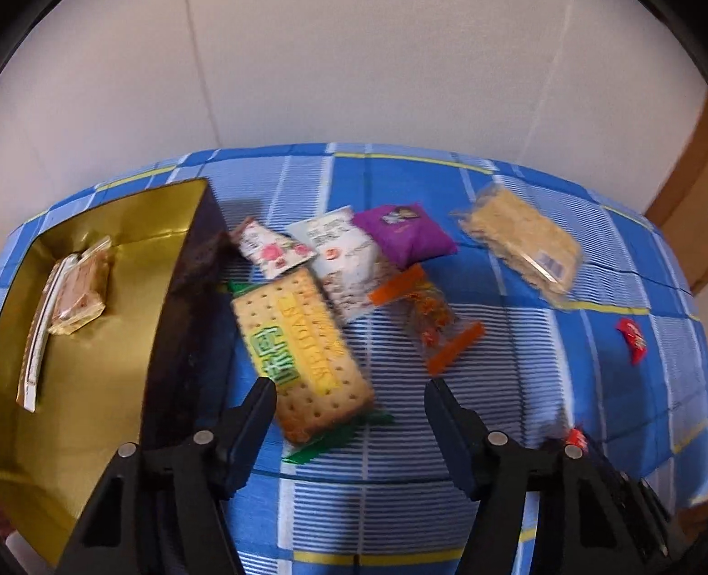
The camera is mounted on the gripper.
What's the camera-distance offset of the purple pouch @ column 404, row 233 beyond the yellow cracker pack @ column 302, row 354? No need to be exact.

About 0.03 m

Say the depth of the white packet @ column 343, row 259. No need to be exact.

About 0.17 m

Pick the farther one: the floral packet @ column 272, row 251 or the surface at column 150, row 255.

The surface at column 150, row 255

How far from the camera would you say the surface at column 463, row 263 is? No need to be exact.

About 0.19 m

What distance is the surface at column 453, row 171 from the camera at? No need to be exact.

About 0.25 m

